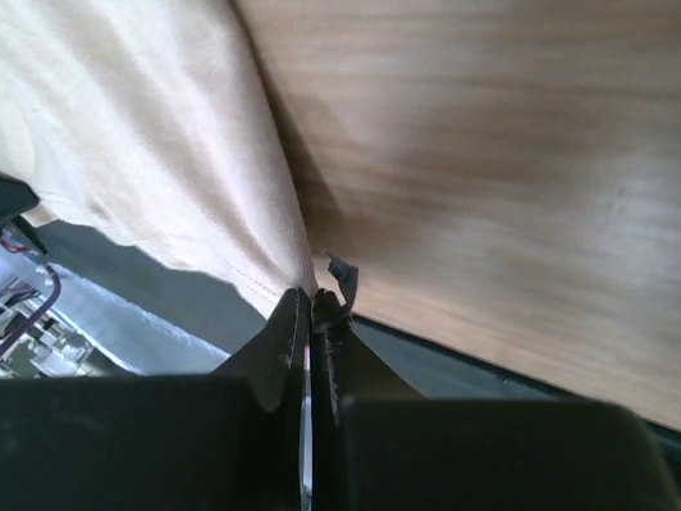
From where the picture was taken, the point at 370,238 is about 0.14 metres away.
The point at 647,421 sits 0.14 metres from the camera.
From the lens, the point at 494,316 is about 0.14 metres away.
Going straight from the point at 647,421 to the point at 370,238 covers 0.09 metres.
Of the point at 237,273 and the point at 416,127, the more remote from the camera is the point at 237,273.
